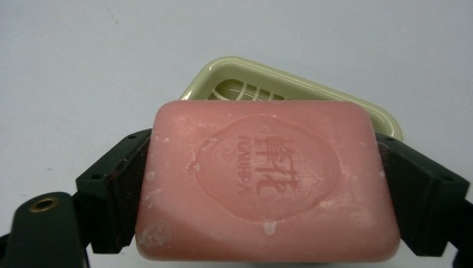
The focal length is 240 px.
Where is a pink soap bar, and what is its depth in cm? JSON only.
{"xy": [264, 191], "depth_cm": 6.8}
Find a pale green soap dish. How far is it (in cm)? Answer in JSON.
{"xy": [233, 79], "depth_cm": 16.4}
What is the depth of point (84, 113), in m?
0.19
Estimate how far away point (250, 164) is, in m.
0.07
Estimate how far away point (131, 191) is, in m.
0.07
